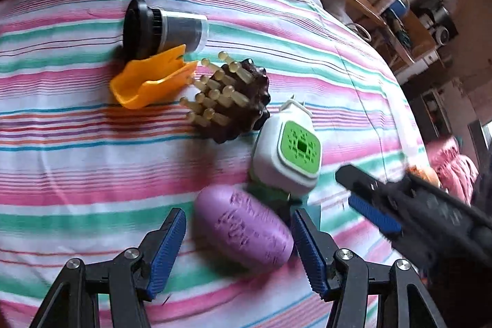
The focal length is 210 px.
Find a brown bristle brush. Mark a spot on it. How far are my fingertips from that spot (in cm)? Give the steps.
Where the fingertips would meet: at (237, 210), depth ≈ 13.1 cm
Brown bristle brush: at (231, 102), depth ≈ 12.8 cm
Forward = object depth - fingertip depth = 12.8 - 13.1 = -0.3 cm
Right of the fingertips ≈ -0.4 cm
Down from the fingertips ≈ -6.8 cm
Distance = sqrt(forward^2 + right^2 + down^2) = sqrt((-0.3)^2 + (-0.4)^2 + (-6.8)^2) = 6.8 cm
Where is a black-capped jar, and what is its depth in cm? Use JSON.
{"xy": [162, 29], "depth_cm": 12.8}
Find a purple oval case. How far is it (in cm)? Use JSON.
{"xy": [243, 233], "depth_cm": 12.0}
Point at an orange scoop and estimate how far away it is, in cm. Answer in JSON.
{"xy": [152, 82], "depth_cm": 12.5}
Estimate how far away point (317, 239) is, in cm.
8.6
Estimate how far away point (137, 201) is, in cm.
12.3
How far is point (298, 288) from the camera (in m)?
0.146
